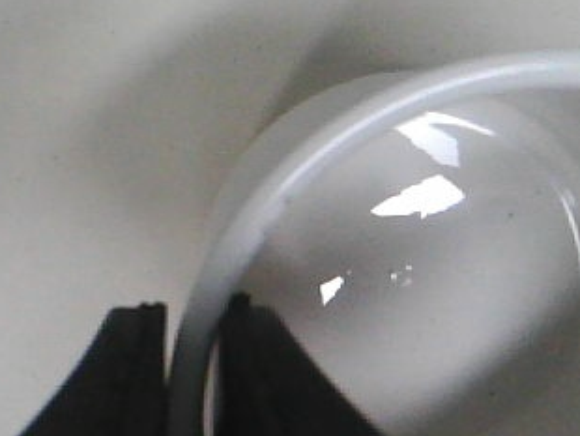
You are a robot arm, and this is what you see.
What is the depth value of the spot at pixel 494,180? Answer: 193mm
Distance of the spot at pixel 68,14 from camera < 83mm? True or false? Answer: false
please estimate depth for the spot at pixel 470,367 Answer: 200mm
distance from the spot at pixel 320,326 to the spot at pixel 494,180? Answer: 47mm
Tell me: the spot at pixel 199,94 or the spot at pixel 345,410, which is nearer the camera? Answer: the spot at pixel 345,410
Please report the distance between the lens and the spot at pixel 320,326. Answer: 200mm
I'd like the distance from the camera to the spot at pixel 485,137. Answer: 189mm
Work out how far the spot at pixel 199,94 is from the spot at pixel 345,410. Answer: 120mm
